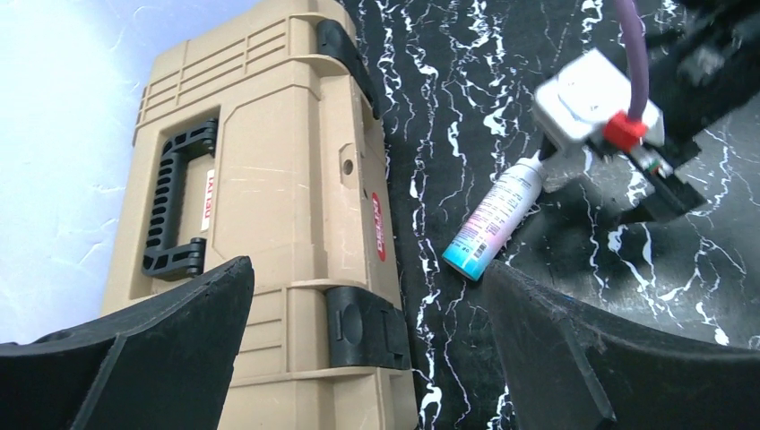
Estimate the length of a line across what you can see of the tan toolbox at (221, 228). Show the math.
Physical size ≈ 27.0 cm
Edge pixels: (115, 241), (388, 208)
Apparent size = √((388 - 115)² + (241 - 208)²) = 275 px
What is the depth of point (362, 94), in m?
0.378
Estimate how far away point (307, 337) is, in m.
0.235
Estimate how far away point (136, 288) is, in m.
0.307
